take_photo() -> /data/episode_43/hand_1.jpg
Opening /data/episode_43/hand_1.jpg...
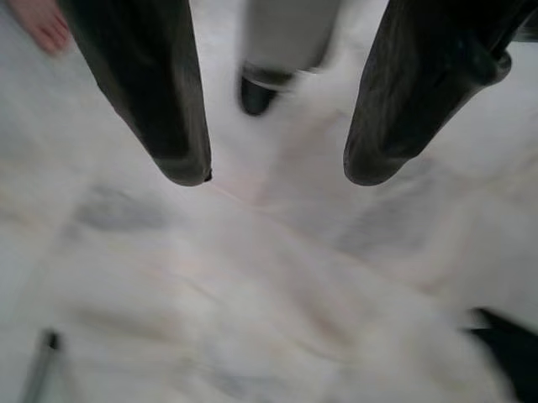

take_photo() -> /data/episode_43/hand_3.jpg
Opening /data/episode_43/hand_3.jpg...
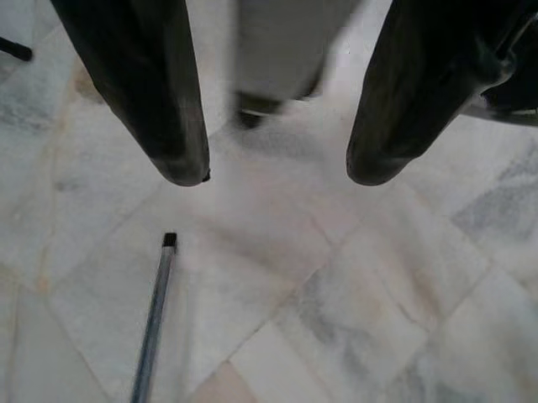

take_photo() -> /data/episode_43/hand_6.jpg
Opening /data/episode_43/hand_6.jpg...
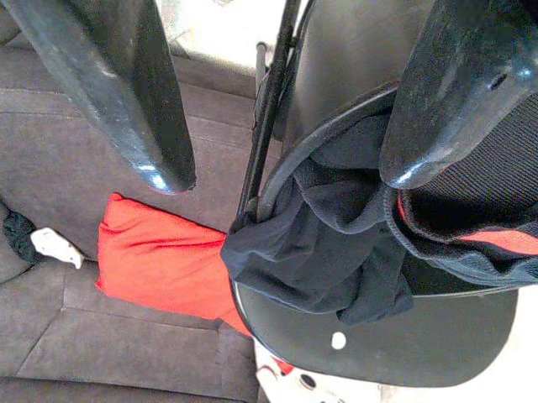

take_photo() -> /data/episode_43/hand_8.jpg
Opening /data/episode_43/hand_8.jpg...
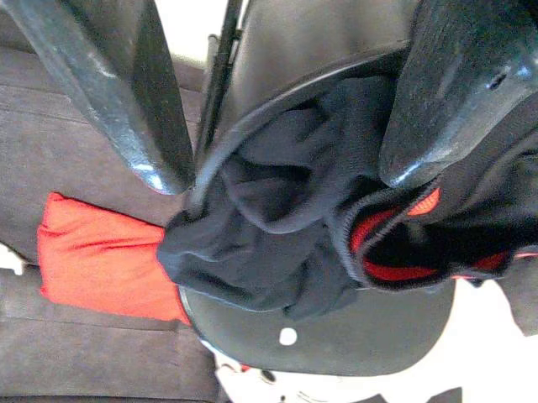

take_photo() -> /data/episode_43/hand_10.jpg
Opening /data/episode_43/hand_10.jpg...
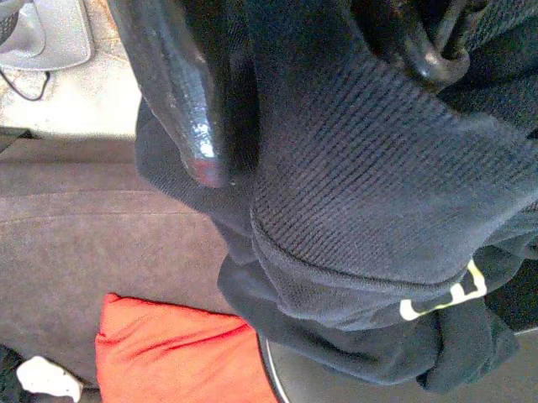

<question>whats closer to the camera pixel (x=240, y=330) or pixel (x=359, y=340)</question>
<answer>pixel (x=359, y=340)</answer>
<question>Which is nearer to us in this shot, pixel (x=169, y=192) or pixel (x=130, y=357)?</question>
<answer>pixel (x=169, y=192)</answer>
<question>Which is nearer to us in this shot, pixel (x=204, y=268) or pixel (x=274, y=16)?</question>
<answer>pixel (x=274, y=16)</answer>
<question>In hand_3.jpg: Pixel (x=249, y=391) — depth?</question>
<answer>64.4 centimetres</answer>
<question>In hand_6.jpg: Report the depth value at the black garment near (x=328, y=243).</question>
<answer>30.4 centimetres</answer>
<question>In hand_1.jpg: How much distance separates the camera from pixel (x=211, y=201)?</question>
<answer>60.6 centimetres</answer>
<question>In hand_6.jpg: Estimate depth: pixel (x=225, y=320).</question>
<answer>86.8 centimetres</answer>
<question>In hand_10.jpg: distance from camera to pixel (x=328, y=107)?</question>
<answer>6.3 centimetres</answer>
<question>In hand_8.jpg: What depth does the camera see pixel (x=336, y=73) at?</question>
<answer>14.3 centimetres</answer>
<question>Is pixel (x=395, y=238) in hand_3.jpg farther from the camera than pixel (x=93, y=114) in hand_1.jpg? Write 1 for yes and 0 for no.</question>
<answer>1</answer>
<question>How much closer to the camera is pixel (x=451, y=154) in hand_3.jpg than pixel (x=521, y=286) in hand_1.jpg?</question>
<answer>14.2 centimetres</answer>
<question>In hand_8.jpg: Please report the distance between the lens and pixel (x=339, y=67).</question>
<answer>14.3 centimetres</answer>
